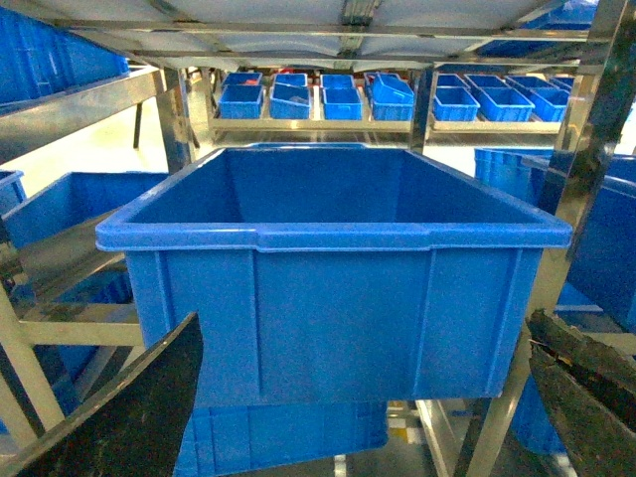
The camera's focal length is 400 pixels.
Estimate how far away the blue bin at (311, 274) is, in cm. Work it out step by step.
Real size ≈ 31.3 cm
Endpoints: (132, 280), (536, 267)
Size in pixels = sqrt((536 - 132)^2 + (280 - 267)^2) = 404 px
Distance = focal length * real size / size in pixels = 400 * 31.3 / 404 = 31.0 cm
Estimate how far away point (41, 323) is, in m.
0.50
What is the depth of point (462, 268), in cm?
30.8
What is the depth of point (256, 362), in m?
0.33
